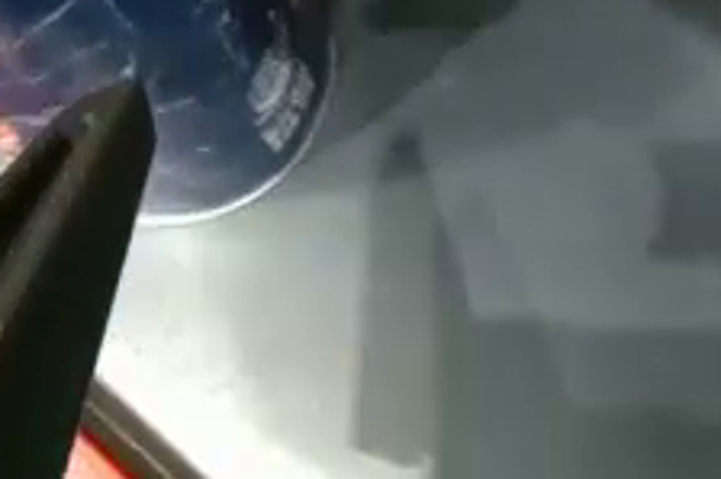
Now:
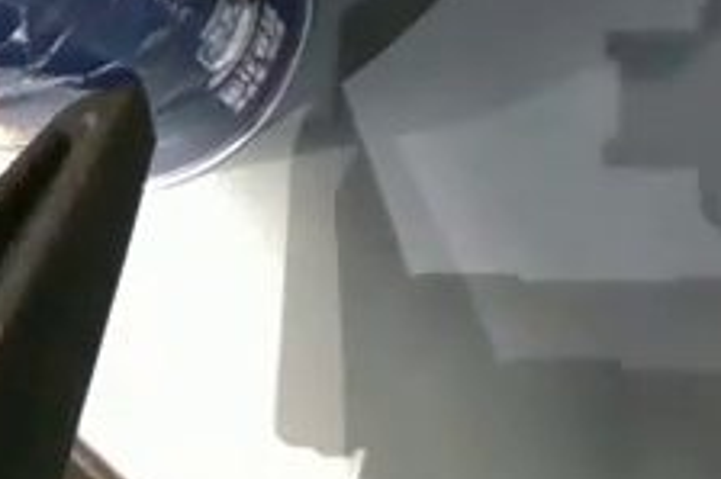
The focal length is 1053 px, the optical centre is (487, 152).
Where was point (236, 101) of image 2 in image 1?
[275, 141]
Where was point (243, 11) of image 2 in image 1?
[282, 64]
